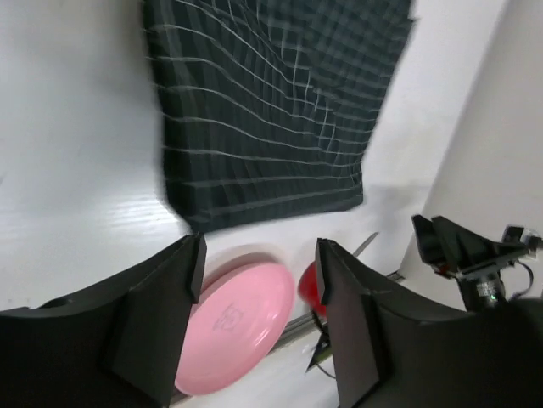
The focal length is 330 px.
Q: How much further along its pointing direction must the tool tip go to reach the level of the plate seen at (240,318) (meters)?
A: 0.094m
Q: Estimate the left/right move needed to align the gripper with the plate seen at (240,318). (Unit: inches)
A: left by 1.5in
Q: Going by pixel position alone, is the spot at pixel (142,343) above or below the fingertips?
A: below
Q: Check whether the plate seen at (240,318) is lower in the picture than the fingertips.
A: yes
